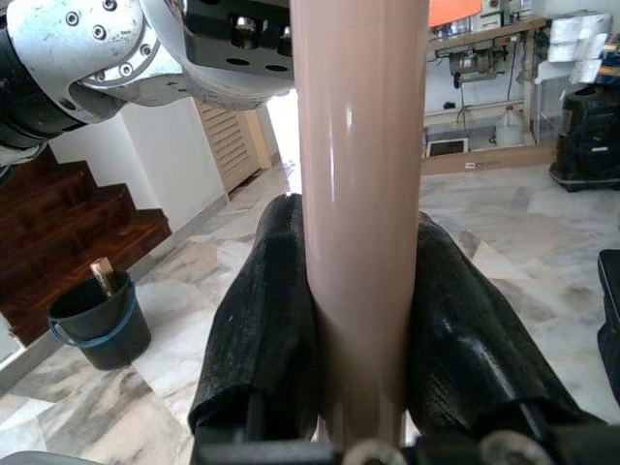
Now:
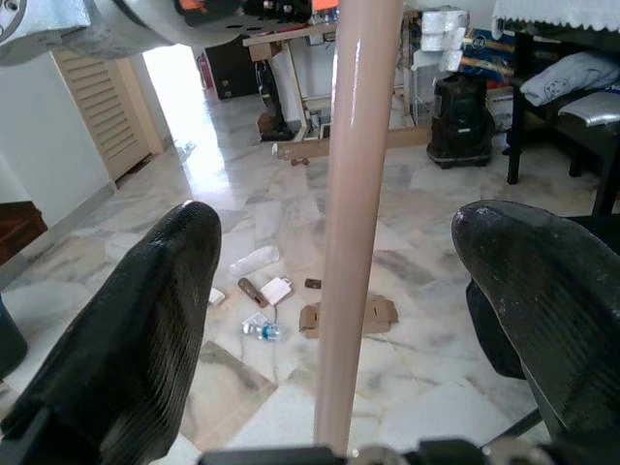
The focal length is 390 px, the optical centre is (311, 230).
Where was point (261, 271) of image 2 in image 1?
hidden
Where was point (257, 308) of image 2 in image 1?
hidden
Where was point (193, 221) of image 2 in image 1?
on the gripper
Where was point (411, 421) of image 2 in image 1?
out of view
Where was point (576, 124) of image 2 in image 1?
out of view
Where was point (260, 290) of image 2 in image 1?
hidden
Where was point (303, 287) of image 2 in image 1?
hidden
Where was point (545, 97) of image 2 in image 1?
out of view
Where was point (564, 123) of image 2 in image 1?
out of view
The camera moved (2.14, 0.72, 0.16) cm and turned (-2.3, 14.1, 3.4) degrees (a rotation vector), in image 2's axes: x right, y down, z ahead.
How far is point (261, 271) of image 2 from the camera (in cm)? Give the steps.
Same point in image 1: hidden, so can't triangulate
Estimated depth: about 141.8 cm
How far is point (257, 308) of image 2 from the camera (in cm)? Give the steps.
Same point in image 1: hidden, so can't triangulate
Estimated depth: about 126.2 cm
